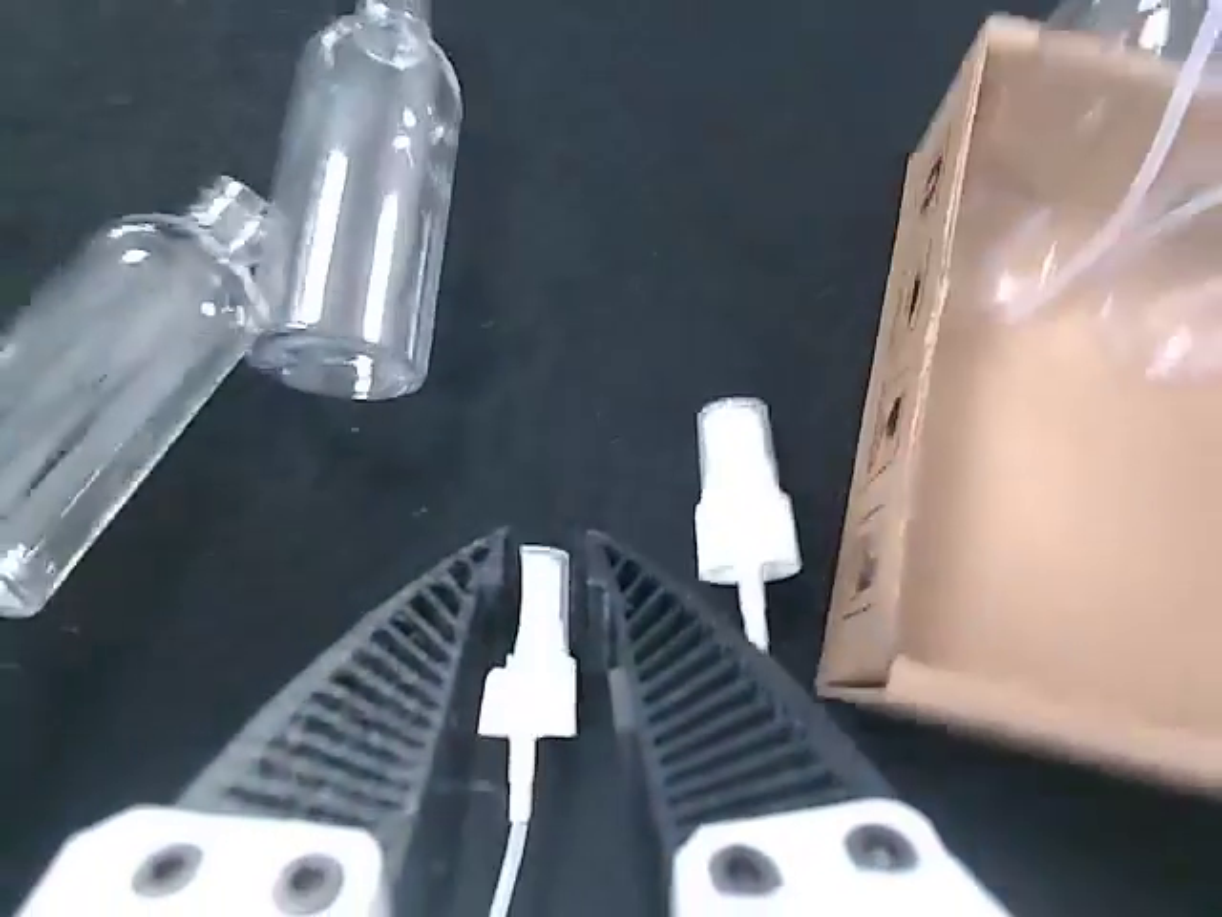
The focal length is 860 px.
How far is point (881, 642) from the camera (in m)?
0.158
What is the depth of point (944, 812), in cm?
18.7
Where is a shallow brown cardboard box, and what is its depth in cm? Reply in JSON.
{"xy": [1028, 593], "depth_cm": 20.3}
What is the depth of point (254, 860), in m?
0.074
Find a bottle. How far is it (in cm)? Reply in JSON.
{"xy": [363, 182], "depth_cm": 20.6}
